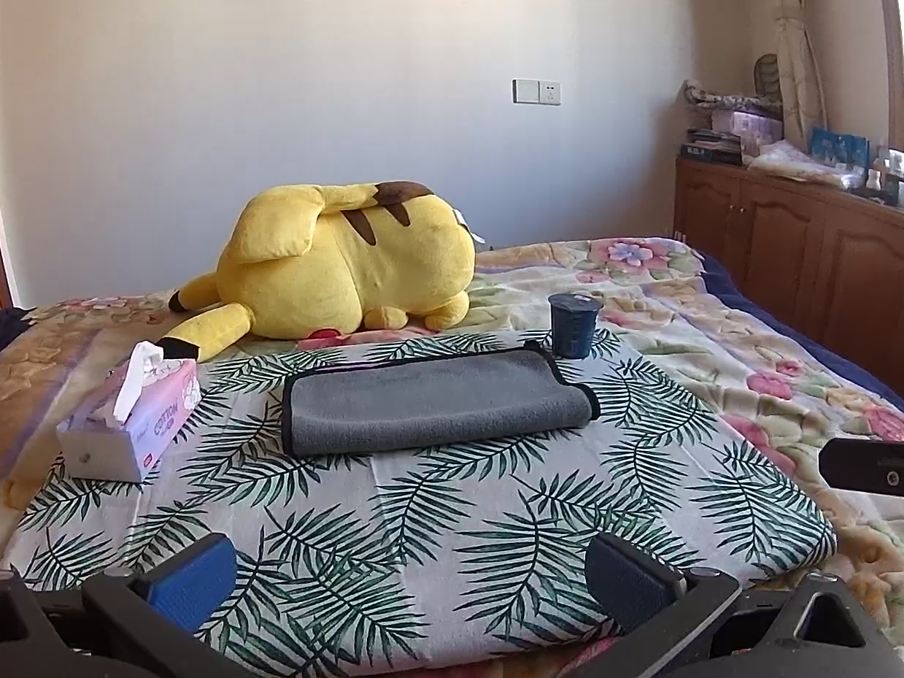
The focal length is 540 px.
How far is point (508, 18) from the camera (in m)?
1.435
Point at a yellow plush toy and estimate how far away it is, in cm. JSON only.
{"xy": [347, 261], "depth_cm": 75.2}
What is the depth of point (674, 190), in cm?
178.9
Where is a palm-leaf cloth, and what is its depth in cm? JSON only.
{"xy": [409, 535], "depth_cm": 37.8}
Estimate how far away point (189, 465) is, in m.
0.462
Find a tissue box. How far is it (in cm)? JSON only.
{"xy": [132, 422], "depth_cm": 42.2}
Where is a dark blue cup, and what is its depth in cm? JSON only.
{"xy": [573, 325], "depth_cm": 62.5}
